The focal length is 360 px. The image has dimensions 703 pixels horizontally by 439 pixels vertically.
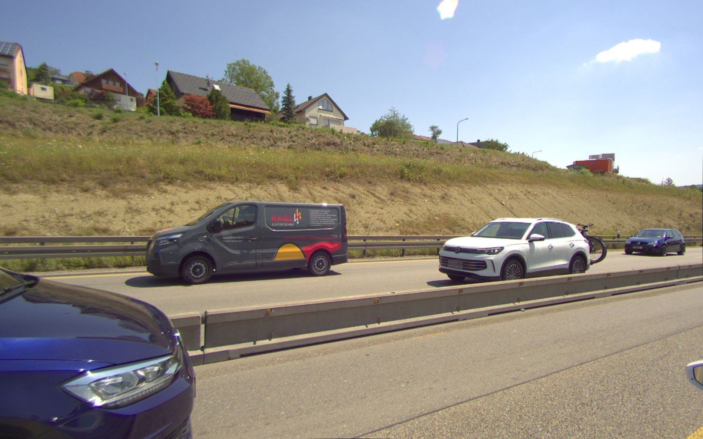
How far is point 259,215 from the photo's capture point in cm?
926

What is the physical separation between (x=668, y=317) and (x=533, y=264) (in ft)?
9.48

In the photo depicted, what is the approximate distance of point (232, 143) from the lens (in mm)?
33670

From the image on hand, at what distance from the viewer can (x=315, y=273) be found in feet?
32.2

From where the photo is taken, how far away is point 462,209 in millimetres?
25907

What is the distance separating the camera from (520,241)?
8399 millimetres

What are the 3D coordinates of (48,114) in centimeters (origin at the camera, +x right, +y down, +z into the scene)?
(-2489, -844, 2932)

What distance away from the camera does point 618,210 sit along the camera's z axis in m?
39.3

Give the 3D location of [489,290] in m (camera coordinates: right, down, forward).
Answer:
(2.30, 1.12, 6.13)

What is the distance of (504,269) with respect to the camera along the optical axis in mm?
8291

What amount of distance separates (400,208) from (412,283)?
14.6 m

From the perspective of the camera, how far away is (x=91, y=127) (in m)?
30.1

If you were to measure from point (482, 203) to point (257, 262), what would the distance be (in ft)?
75.8

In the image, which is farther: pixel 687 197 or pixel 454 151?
pixel 687 197

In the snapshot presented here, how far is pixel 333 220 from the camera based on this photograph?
9999mm

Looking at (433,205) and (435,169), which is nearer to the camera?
(433,205)

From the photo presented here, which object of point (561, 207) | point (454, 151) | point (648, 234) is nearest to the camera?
point (648, 234)

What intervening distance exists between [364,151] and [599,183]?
106ft

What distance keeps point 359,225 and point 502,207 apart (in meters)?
22.3

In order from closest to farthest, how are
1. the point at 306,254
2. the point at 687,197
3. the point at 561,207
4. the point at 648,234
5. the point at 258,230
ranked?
the point at 258,230
the point at 306,254
the point at 648,234
the point at 561,207
the point at 687,197

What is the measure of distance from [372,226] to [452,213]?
7434 mm

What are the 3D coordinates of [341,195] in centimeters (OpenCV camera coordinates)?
(-76, -153, 2164)

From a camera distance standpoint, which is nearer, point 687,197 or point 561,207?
point 561,207
